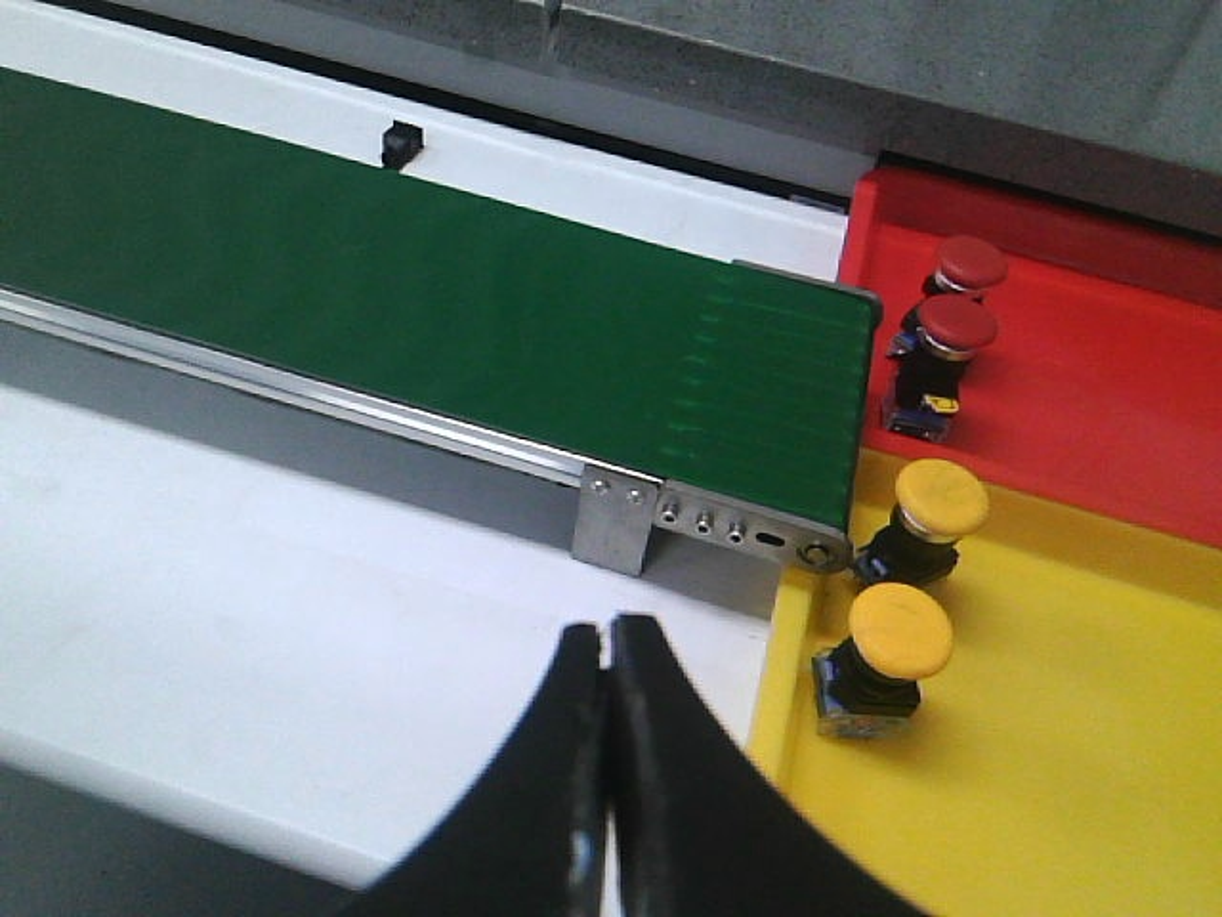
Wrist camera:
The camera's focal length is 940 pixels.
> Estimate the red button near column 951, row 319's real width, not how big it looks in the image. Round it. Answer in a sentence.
It measures about 0.04 m.
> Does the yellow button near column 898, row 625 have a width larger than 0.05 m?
No.
